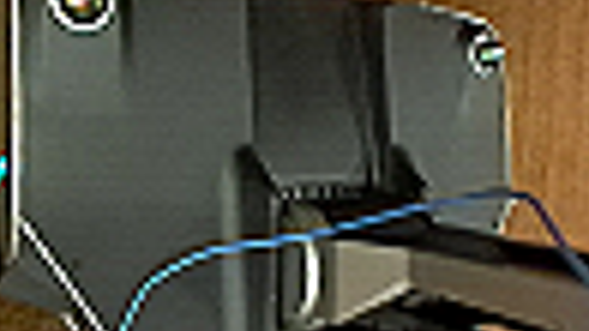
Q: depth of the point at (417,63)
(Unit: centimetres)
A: 71.5 cm.
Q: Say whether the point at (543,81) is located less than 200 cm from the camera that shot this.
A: Yes.
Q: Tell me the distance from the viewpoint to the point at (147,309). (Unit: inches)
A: 19.2 in.
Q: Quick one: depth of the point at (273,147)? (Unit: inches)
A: 24.3 in.
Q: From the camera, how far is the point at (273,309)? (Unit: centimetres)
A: 52.4 cm.
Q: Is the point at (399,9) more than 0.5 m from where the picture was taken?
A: Yes.
